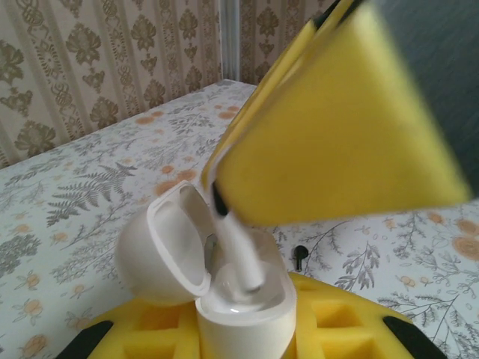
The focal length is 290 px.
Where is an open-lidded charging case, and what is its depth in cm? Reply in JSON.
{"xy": [172, 263], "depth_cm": 5.2}
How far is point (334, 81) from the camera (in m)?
0.041
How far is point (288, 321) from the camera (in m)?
0.055
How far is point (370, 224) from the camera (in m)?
0.380
